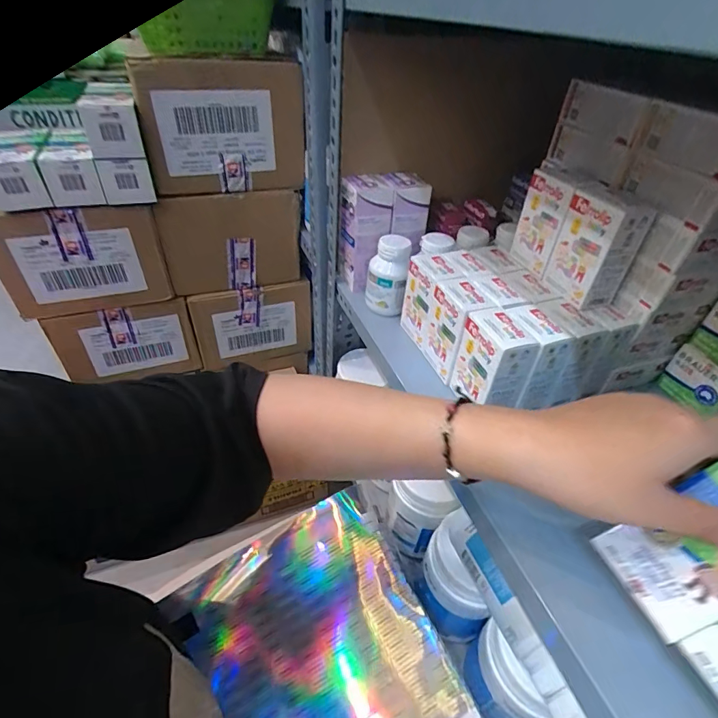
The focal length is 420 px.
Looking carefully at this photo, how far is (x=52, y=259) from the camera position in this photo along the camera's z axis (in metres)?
0.583

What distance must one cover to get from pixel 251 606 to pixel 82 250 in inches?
20.56

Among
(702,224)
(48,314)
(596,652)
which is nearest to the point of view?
(596,652)

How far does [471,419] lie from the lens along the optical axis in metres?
0.245

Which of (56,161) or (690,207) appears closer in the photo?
(690,207)

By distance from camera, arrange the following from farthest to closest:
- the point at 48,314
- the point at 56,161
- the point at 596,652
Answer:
1. the point at 48,314
2. the point at 56,161
3. the point at 596,652

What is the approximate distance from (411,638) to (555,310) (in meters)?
0.358

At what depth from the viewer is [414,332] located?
1.580 feet

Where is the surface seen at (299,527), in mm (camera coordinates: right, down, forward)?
(-68, 192, 473)

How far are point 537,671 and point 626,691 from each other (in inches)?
3.15

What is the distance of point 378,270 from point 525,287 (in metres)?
0.166

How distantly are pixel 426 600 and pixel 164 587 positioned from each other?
0.293 m

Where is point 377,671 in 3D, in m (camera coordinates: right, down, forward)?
(0.018, 0.310, 0.412)

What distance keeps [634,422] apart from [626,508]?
4.6 centimetres

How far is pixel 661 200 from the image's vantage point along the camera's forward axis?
349 millimetres

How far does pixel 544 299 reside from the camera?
0.404m

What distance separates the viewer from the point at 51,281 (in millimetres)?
603

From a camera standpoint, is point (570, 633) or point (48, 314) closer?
point (570, 633)

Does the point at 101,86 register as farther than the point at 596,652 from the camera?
Yes

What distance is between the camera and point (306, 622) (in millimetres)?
433

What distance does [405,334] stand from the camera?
499 mm

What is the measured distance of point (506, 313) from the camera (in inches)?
14.88

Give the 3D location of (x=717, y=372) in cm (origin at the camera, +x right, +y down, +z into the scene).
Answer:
(34.8, 1.4, 40.3)
